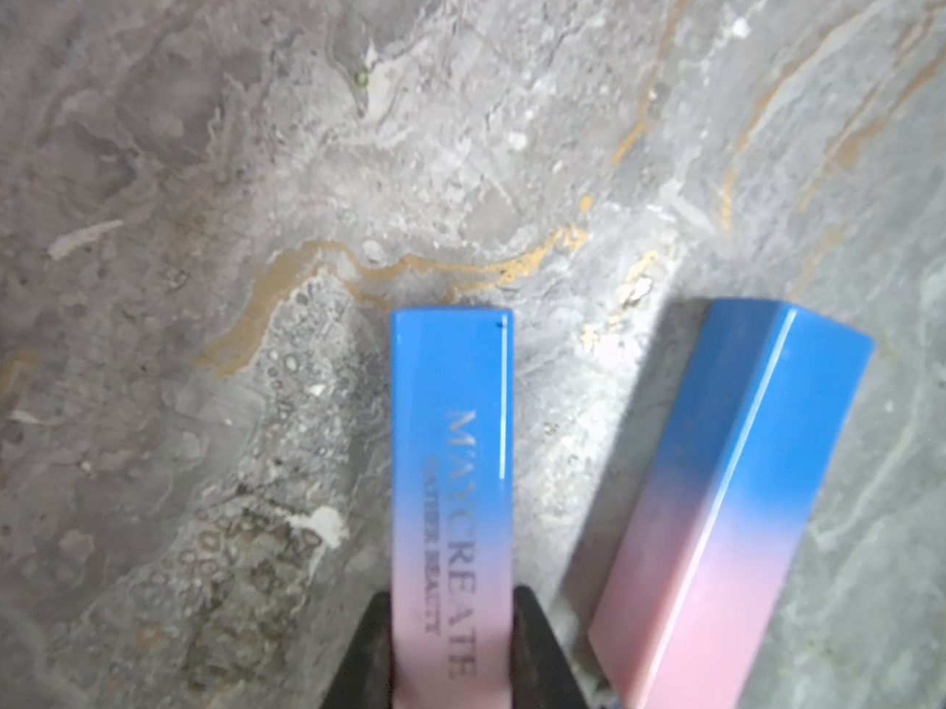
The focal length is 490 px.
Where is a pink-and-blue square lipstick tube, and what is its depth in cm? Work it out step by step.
Location: (442, 633)
Opposite edges: (392, 533), (512, 533)
Size in pixels = 512 - 392 = 120 px
Physical size: about 1.9 cm
Distance = focal length * physical size / size in pixels = 490 * 1.9 / 120 = 7.8 cm
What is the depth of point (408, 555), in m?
0.076
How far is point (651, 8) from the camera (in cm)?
9.0
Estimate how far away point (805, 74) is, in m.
0.093
